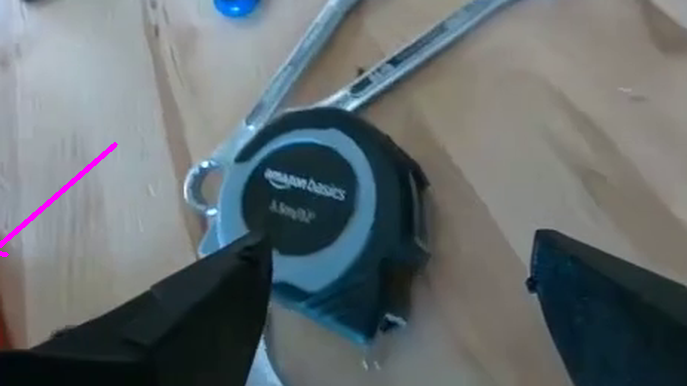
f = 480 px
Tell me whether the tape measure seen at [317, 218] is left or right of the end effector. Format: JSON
{"estimate": "left"}
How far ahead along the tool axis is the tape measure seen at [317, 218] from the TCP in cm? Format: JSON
{"estimate_cm": 2.2}
